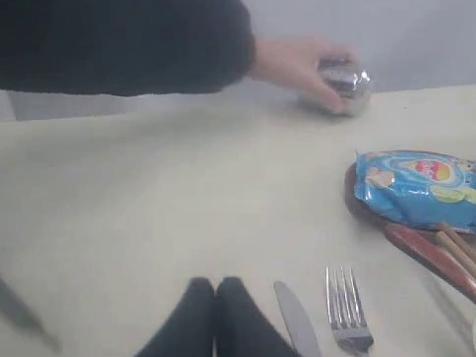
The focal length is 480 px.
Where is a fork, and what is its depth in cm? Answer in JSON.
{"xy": [345, 315], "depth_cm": 35.2}
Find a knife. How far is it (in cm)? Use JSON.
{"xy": [304, 341], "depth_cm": 33.6}
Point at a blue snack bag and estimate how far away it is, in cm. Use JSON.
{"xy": [420, 190], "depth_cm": 38.8}
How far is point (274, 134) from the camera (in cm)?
62.2
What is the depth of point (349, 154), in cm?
56.6
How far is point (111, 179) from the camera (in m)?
0.54
